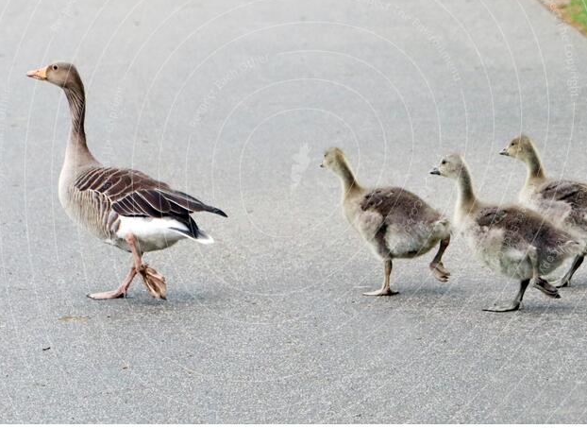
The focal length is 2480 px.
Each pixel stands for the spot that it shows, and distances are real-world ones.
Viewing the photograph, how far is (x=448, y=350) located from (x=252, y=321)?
5.17 feet

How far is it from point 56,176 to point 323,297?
20.2ft

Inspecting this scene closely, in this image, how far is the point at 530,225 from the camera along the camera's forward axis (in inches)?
559

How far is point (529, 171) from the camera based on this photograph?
52.8ft

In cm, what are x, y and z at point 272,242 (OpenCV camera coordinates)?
(-15, 20, 1741)

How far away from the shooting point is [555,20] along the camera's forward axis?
29773 millimetres

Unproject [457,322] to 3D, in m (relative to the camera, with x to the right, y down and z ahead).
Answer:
(0.93, 0.62, 14.10)

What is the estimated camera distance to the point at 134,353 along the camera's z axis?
13.4 meters

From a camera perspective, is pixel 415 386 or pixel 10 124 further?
pixel 10 124

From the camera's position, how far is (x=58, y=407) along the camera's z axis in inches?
475

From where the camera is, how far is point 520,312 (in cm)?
1442

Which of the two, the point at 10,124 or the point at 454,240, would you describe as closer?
the point at 454,240

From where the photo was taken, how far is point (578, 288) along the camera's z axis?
15.2 metres

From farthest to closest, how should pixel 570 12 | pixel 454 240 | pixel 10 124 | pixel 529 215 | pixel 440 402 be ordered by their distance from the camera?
pixel 570 12
pixel 10 124
pixel 454 240
pixel 529 215
pixel 440 402

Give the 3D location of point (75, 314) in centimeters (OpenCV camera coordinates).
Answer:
(-129, 59, 1467)

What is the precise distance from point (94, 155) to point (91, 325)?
25.6 ft

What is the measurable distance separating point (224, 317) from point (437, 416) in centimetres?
302

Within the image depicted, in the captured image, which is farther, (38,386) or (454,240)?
(454,240)

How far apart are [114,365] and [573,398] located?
8.45ft

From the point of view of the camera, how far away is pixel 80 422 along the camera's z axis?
38.6 ft

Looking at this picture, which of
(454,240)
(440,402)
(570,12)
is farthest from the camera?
(570,12)

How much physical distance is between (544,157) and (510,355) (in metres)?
7.89

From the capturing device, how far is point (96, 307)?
49.0ft
